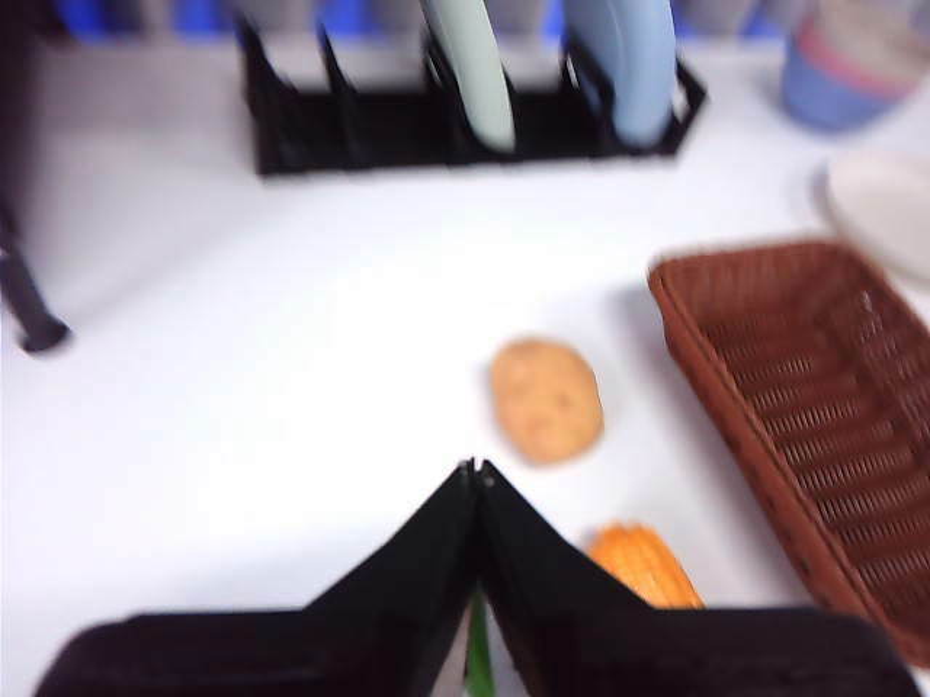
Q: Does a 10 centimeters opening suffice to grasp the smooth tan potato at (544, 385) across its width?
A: yep
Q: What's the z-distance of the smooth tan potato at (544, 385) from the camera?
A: Estimated at 39.0 centimeters.
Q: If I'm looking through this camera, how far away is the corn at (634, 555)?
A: Looks like 34.3 centimeters.
